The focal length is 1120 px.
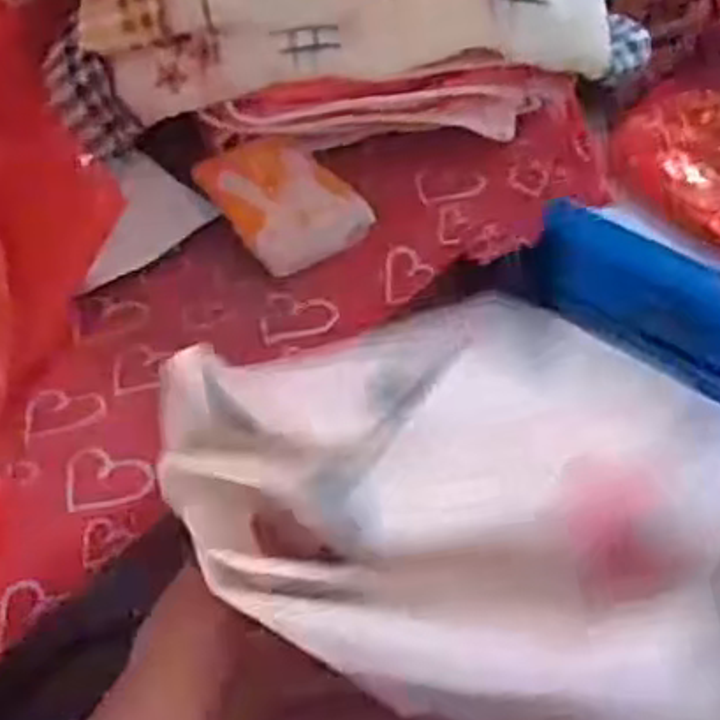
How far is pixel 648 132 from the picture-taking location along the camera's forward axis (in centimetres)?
82.9

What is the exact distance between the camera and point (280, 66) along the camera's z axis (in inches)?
19.64

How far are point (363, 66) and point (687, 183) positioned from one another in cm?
37.6

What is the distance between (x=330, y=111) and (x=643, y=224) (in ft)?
1.122

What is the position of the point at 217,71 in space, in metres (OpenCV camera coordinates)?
(-0.065, -0.132, 0.495)

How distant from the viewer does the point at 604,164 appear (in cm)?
83.6

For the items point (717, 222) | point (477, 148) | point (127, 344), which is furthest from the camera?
point (717, 222)

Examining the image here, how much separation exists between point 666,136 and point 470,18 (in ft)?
1.224

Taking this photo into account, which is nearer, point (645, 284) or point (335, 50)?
point (335, 50)

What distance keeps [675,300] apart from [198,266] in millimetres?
408

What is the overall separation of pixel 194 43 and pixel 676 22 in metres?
0.477

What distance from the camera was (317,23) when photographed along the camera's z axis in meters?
0.489

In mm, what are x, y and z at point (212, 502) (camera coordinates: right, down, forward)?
(-32, 30, 240)

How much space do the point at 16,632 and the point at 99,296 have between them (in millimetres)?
146

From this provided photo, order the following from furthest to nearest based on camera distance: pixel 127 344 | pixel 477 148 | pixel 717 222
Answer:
pixel 717 222, pixel 477 148, pixel 127 344

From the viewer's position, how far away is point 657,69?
85.6 cm

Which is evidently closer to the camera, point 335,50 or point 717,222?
point 335,50

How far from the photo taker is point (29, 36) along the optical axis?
502mm

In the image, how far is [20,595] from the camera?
41.7cm

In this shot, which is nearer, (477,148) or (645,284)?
(477,148)

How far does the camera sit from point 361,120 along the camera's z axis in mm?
528

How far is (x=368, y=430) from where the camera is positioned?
19.7 centimetres

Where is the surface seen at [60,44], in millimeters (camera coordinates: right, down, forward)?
(-142, -149, 511)
